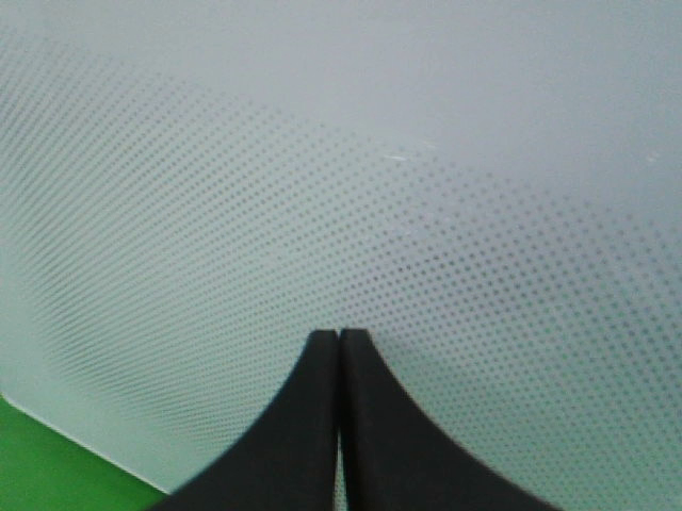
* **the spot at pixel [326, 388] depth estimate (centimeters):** 9.0
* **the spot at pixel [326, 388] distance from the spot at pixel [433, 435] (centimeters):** 2.1
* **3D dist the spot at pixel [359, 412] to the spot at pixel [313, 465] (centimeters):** 1.7
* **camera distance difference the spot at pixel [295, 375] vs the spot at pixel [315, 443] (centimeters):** 2.1
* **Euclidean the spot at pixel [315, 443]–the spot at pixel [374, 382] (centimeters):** 2.1
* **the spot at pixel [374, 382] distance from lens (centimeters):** 9.2
